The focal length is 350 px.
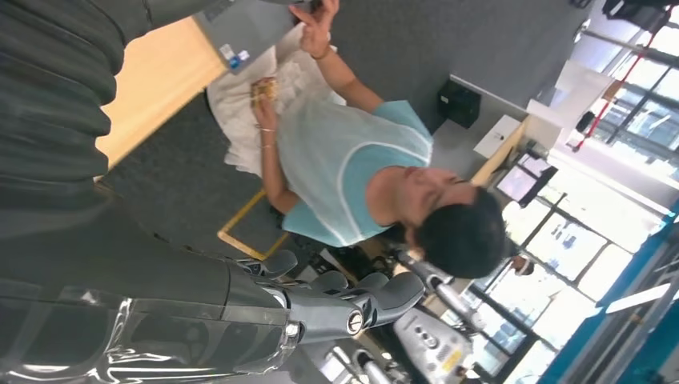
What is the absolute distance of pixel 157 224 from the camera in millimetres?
1704

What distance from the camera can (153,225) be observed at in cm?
169.3

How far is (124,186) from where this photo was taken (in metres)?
1.474
